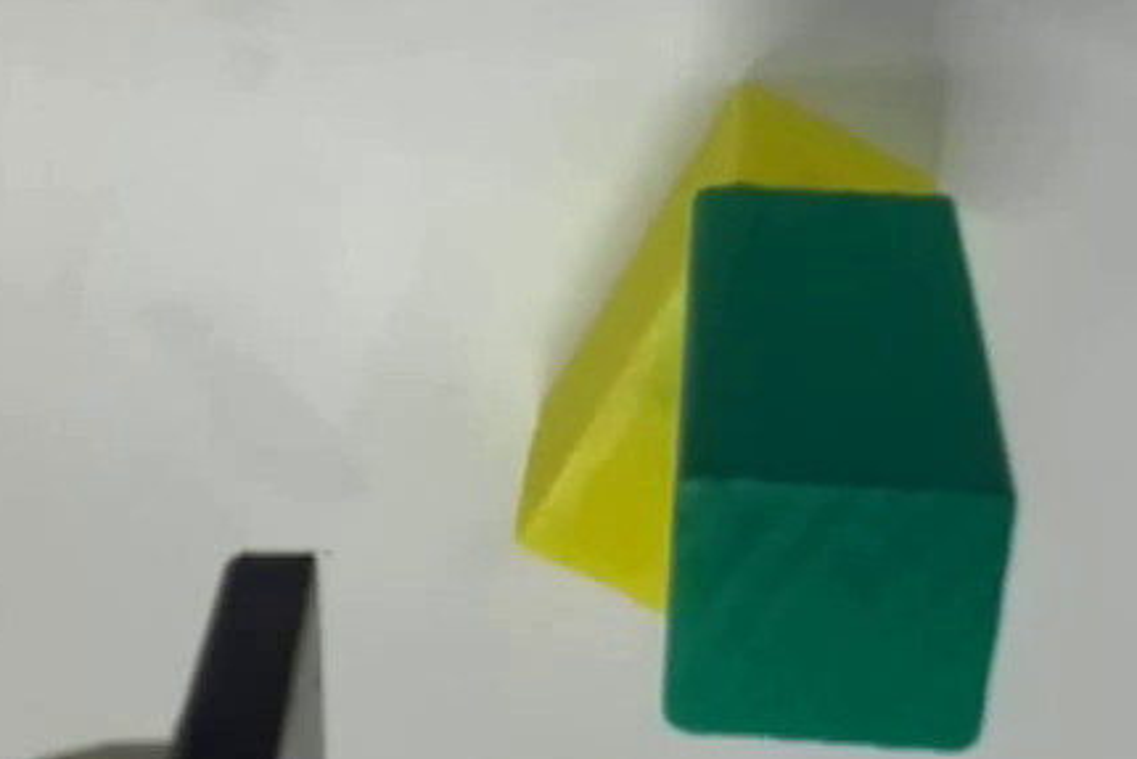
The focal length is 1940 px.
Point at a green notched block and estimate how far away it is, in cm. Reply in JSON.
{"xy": [850, 509], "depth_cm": 16.9}
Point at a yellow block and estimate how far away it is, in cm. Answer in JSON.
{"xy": [604, 456], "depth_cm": 24.0}
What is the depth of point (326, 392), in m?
0.28
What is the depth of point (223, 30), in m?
0.25
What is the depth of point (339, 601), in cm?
29.4
